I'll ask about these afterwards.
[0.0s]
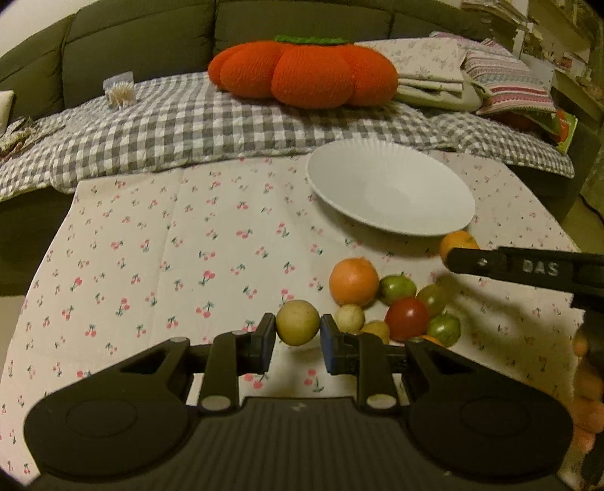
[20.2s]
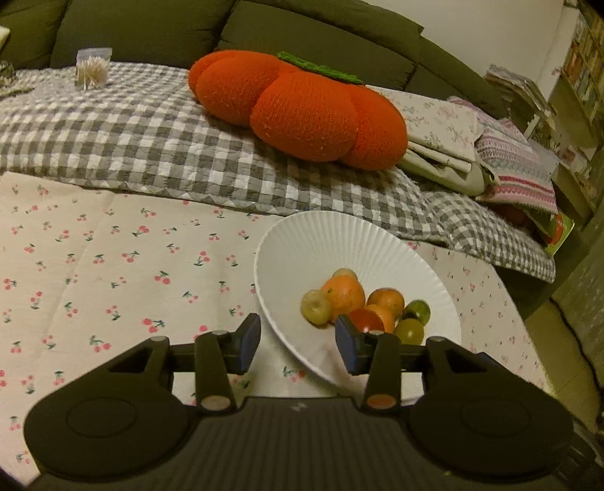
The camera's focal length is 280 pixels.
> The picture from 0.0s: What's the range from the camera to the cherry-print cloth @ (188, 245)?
approximately 278 mm
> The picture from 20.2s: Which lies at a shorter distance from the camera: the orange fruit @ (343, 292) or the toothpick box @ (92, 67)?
the orange fruit
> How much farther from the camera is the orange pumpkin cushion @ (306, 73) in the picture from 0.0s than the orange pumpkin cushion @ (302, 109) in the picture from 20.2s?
68 mm
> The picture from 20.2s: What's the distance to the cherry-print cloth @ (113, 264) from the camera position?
approximately 210 mm
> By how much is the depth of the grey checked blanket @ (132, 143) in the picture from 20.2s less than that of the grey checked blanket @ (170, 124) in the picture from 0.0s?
104 mm
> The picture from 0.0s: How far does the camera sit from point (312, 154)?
approximately 336 mm
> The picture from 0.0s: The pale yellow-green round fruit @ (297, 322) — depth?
approximately 142 mm
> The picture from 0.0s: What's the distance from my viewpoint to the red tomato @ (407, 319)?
approximately 198 mm
